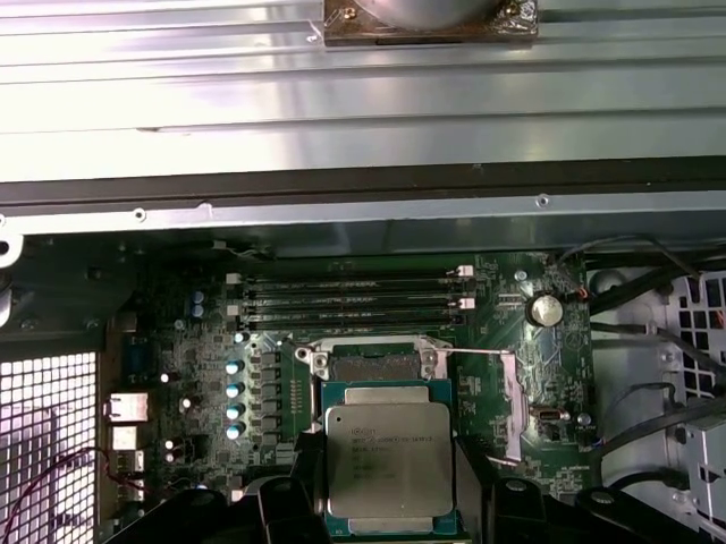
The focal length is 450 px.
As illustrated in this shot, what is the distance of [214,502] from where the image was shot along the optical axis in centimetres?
9.9

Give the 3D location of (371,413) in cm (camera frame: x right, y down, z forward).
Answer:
(0.3, 4.6, 15.2)

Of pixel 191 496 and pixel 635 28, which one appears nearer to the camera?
pixel 191 496

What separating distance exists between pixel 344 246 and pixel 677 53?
11.46 inches

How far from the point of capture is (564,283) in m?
0.30

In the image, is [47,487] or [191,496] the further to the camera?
[47,487]

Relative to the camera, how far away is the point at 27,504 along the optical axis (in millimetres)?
208

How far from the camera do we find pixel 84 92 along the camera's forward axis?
1.118 ft

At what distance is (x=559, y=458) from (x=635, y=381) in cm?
7.7

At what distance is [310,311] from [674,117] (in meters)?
0.30

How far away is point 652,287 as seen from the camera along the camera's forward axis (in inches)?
11.81

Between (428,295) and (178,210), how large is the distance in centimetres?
18.0

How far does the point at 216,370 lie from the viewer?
0.30 metres

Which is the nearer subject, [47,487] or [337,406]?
[337,406]

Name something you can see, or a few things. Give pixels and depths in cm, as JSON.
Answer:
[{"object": "cpu", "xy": [389, 451], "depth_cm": 15.0}]

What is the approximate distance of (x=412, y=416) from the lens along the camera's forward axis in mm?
152

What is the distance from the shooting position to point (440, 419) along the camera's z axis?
0.497 feet

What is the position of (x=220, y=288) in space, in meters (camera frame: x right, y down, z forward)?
(-0.095, 0.007, 0.300)
